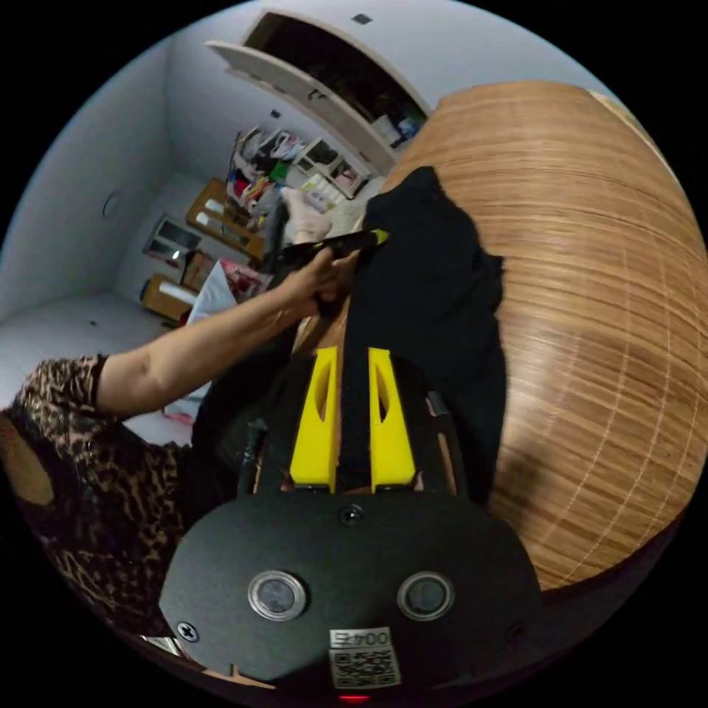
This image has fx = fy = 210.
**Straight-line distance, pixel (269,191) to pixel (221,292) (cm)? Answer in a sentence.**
It comes to 254.9 centimeters.

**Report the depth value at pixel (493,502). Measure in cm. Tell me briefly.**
Approximately 23.0 centimeters.

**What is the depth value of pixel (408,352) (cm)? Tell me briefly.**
Approximately 40.3 centimeters.

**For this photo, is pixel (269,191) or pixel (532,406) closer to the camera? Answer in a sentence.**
Pixel (532,406) is nearer the lens.

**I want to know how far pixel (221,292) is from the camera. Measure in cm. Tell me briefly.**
169.8 centimeters.

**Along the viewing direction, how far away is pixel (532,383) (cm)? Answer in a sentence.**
It's roughly 24.5 centimeters from the lens.

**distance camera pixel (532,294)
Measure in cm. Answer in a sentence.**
I'd say 26.8 centimeters.

